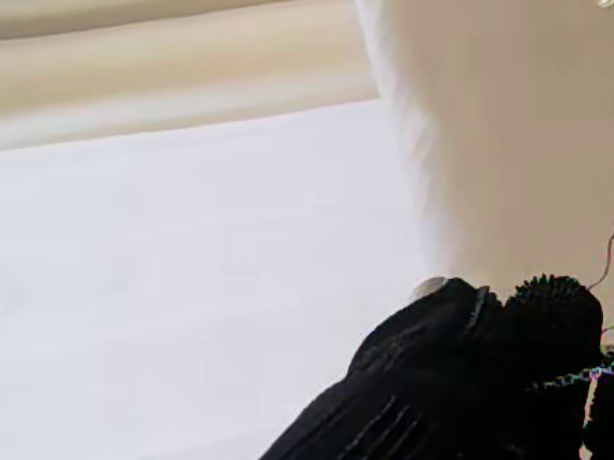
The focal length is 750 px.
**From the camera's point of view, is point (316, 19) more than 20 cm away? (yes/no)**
yes

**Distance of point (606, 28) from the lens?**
38.6 cm

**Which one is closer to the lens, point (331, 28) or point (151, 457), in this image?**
point (151, 457)

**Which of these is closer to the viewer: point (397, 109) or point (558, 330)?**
point (558, 330)

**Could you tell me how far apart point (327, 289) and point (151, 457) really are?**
10.3 cm

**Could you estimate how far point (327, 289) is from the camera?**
35.5 cm

